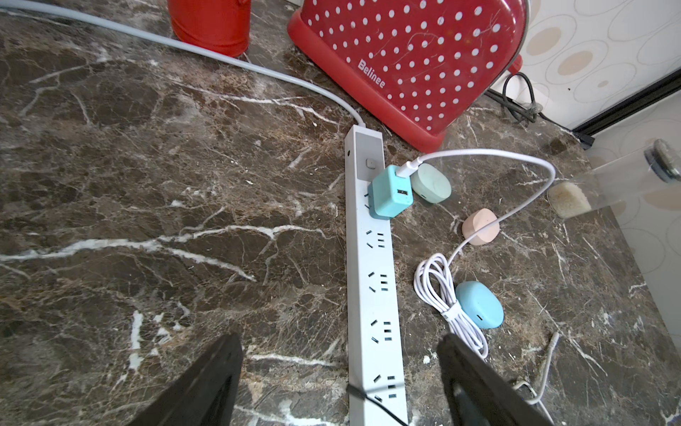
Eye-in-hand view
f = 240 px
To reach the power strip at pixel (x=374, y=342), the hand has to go right.
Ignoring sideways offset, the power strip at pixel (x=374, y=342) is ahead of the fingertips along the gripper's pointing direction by 3 inches.
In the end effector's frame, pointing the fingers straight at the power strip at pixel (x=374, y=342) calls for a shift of 1 inch right and 4 inches down.
